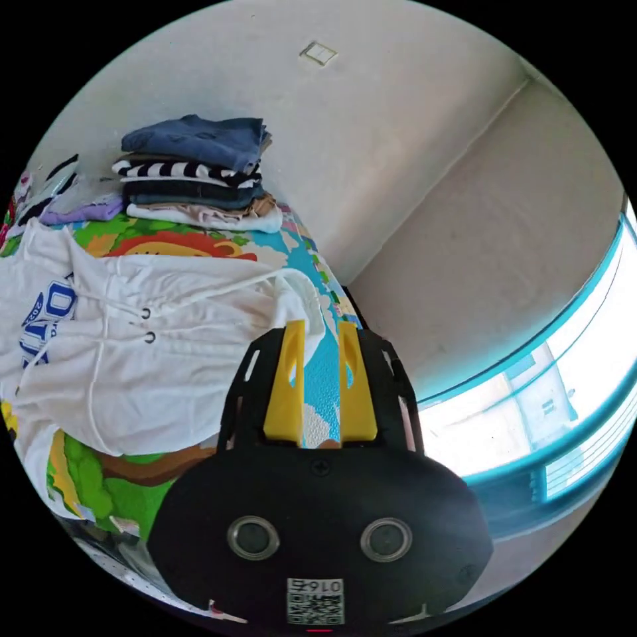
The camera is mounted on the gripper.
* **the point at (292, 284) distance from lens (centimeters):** 39.9
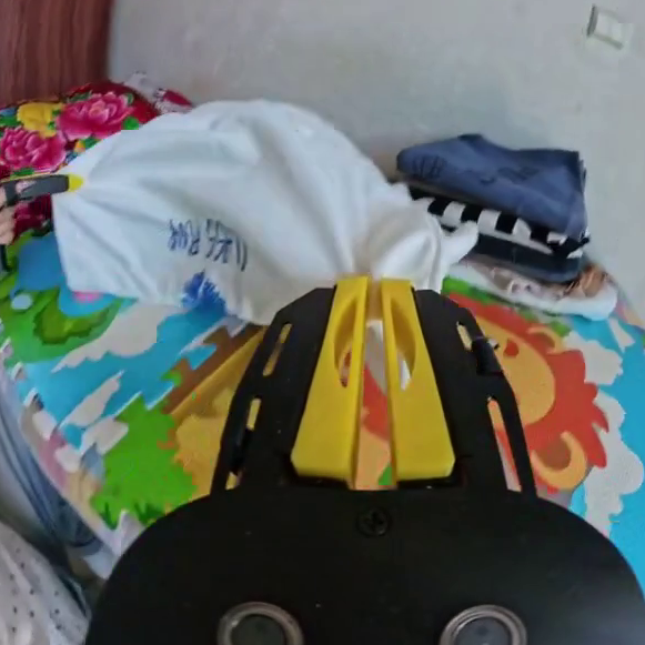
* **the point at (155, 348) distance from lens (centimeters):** 41.0
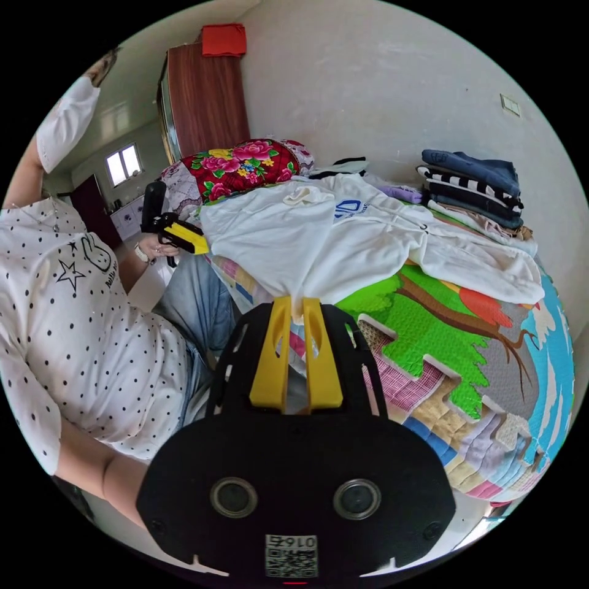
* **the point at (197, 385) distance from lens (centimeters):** 33.1
